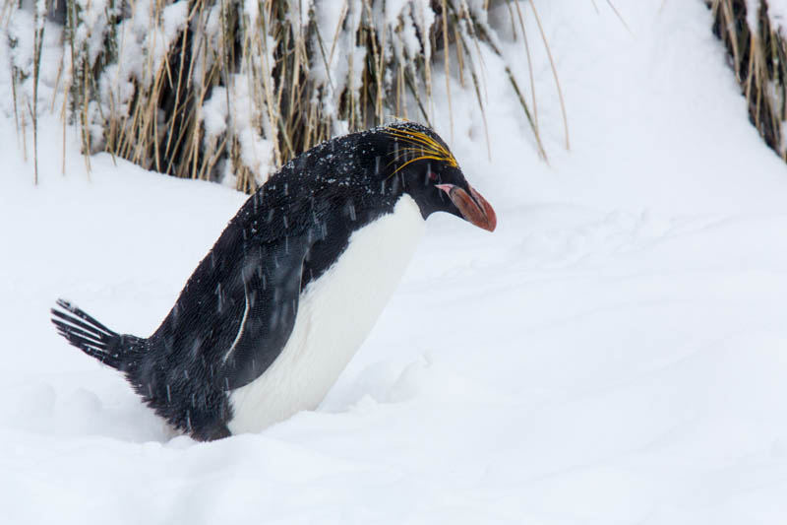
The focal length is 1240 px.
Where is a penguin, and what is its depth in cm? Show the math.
Pixel: (287, 283)
Endpoints: (146, 401), (449, 153)
Apparent size = √((449 − 146)² + (401 − 153)²) = 392 px
Real size ≈ 45.0 cm
Depth = focal length × real size / apparent size = 1240 × 45.0 / 392 = 142.3 cm
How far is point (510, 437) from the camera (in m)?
1.260
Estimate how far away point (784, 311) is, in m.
1.519
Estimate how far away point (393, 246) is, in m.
1.423
